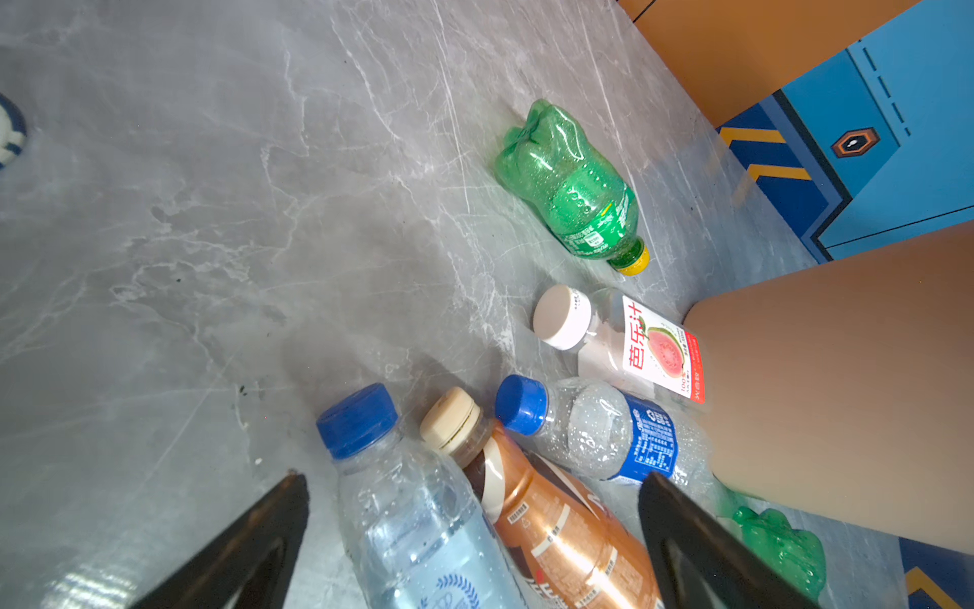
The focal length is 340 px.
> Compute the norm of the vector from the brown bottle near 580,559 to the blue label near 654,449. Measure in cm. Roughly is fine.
It comes to 8 centimeters.
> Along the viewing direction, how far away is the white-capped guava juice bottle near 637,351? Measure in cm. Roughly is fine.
Around 23 centimeters.
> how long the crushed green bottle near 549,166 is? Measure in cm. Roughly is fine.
I'd put the crushed green bottle near 549,166 at 16 centimeters.
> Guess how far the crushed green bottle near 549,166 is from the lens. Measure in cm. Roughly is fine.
I'd say 22 centimeters.
